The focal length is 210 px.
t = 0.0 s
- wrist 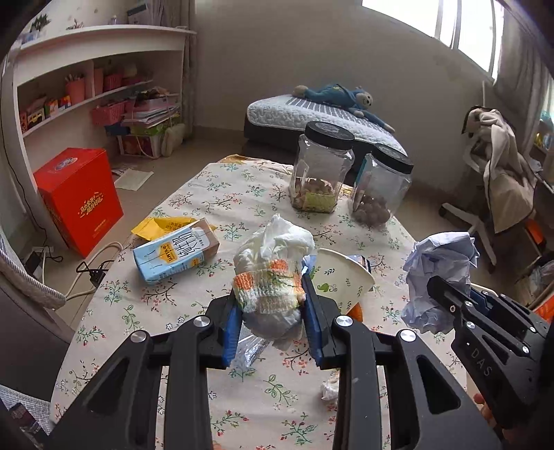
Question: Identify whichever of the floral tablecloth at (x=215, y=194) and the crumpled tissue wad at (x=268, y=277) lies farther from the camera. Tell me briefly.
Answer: The floral tablecloth, I'd say.

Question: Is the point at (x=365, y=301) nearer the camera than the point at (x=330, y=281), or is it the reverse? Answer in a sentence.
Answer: The point at (x=330, y=281) is nearer the lens.

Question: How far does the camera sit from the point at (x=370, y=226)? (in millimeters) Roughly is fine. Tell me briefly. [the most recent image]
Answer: Roughly 419 millimetres.

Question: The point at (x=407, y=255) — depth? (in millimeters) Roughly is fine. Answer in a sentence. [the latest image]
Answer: Its depth is about 376 millimetres.

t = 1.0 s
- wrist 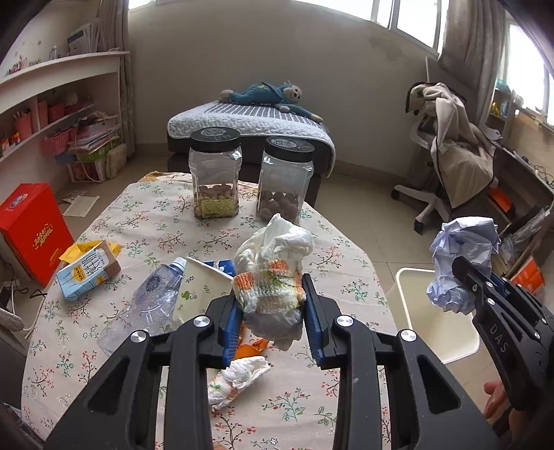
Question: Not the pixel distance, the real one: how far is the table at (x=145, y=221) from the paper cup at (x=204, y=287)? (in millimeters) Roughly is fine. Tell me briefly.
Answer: Roughly 257 millimetres.

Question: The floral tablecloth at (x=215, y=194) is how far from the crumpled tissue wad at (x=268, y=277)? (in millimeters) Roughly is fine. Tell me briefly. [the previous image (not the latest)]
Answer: Somewhere around 363 millimetres.

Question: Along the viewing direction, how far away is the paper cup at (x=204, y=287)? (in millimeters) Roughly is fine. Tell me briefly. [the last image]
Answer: Depth: 223 millimetres.

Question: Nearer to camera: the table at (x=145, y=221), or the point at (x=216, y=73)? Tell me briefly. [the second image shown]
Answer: the table at (x=145, y=221)

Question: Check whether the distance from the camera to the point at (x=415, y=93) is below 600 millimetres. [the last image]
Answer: no

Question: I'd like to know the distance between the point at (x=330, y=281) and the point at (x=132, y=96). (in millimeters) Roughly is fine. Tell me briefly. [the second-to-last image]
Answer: ~1273 millimetres

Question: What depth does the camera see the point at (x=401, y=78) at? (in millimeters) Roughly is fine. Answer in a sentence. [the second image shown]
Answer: It's 878 millimetres away.

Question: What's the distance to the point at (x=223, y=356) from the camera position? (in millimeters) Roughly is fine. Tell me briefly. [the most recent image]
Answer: Close to 64 millimetres.

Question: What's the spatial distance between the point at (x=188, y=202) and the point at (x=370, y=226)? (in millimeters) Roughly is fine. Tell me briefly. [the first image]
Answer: Close to 375 millimetres.

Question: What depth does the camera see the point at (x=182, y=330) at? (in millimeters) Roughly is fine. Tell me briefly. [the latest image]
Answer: Approximately 69 millimetres.

